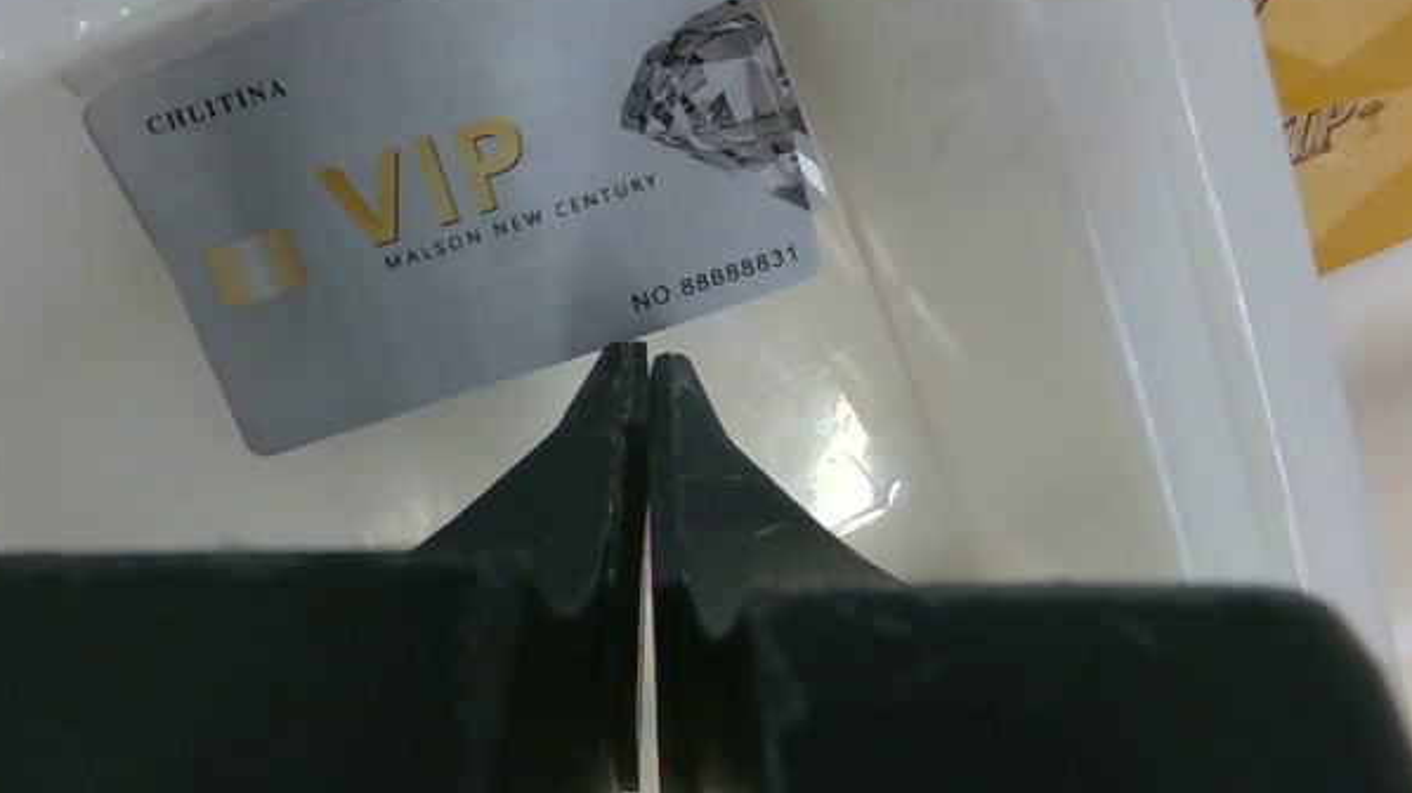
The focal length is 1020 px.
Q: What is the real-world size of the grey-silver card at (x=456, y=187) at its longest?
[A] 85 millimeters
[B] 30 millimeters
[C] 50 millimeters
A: [A]
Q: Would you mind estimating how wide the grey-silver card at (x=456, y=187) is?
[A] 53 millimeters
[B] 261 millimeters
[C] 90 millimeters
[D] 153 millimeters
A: [A]
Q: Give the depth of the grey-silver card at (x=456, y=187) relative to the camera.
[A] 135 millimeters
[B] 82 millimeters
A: [A]
